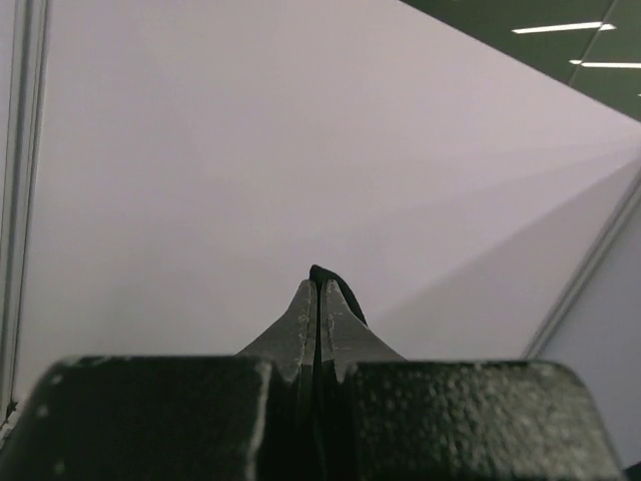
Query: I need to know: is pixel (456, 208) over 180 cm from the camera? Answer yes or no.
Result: no
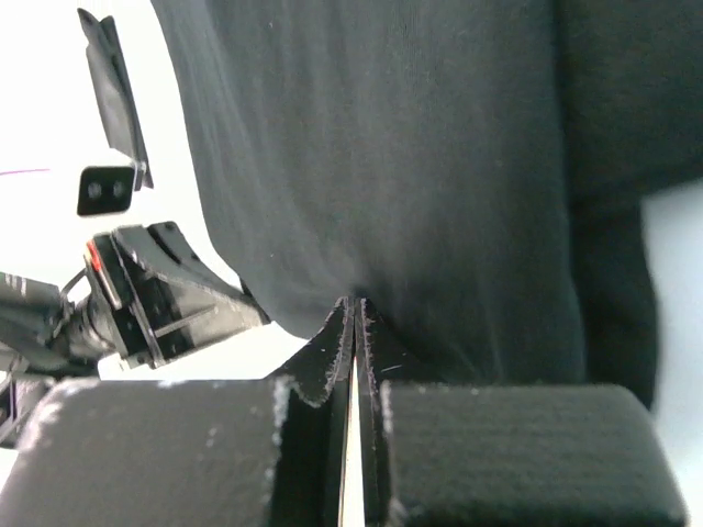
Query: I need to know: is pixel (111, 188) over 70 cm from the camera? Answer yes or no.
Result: no
